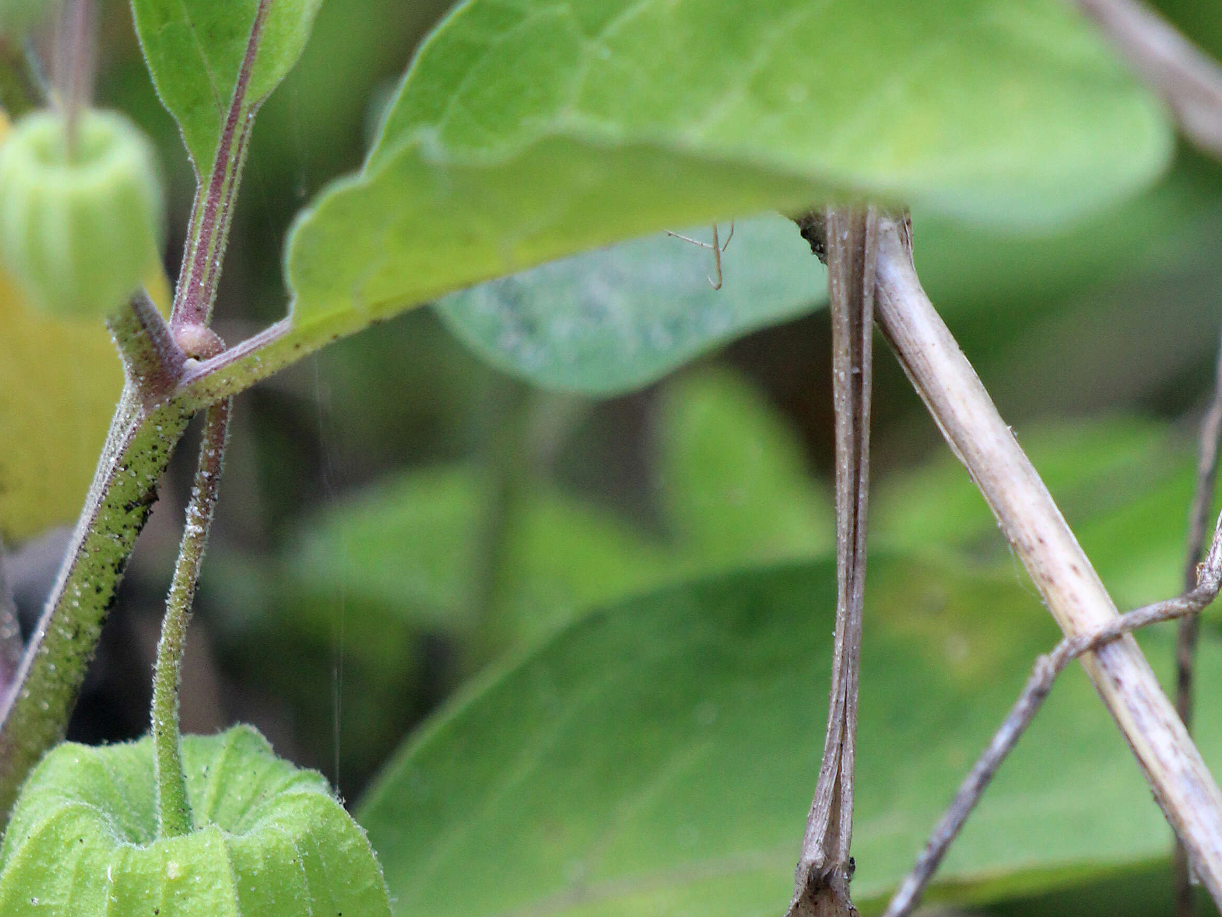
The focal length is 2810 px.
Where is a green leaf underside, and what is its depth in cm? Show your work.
Position in the image: (721, 97)
Endpoints: (299, 221), (1097, 39)
Apparent size = √((1097 − 299)² + (221 − 39)²) = 818 px
Actual size ≈ 4.6 cm
Depth = focal length × actual size / apparent size = 2810 × 4.6 / 818 = 15.8 cm
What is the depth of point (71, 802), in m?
0.181
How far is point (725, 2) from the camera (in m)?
0.162
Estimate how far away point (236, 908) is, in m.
0.178
